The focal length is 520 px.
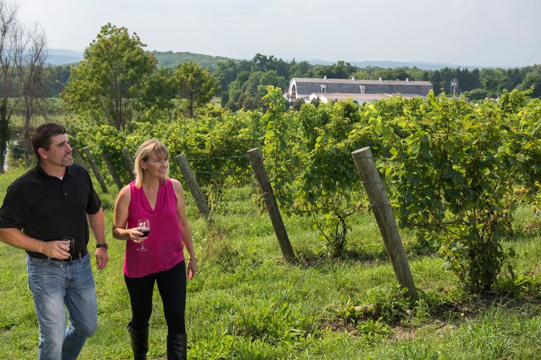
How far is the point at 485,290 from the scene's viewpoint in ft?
15.9

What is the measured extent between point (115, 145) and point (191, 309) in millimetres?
9295

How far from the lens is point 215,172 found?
32.5 feet

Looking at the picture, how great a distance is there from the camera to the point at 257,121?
10133mm

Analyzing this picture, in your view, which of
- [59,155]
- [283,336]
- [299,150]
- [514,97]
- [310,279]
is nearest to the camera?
[59,155]

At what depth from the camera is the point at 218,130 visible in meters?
9.86

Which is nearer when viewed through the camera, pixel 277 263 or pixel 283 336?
pixel 283 336

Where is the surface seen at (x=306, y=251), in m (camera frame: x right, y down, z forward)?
(0.45, 0.91, 6.62)

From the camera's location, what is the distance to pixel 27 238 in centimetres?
331

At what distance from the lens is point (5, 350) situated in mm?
4590

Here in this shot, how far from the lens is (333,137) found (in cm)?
711

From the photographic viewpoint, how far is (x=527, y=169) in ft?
15.3

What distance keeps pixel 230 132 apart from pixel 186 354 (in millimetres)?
6290

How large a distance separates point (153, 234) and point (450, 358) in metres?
2.19

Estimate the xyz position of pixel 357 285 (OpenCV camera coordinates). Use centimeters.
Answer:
(87, 106, 525)

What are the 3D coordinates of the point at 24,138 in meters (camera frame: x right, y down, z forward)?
(-18.43, -3.14, 39.28)

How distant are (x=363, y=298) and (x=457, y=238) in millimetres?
1030

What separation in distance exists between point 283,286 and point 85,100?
133 ft

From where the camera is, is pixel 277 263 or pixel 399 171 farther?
pixel 277 263

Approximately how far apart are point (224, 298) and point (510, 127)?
3088mm

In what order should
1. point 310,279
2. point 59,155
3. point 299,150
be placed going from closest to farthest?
1. point 59,155
2. point 310,279
3. point 299,150

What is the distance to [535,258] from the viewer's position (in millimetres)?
5582

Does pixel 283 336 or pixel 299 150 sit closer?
pixel 283 336
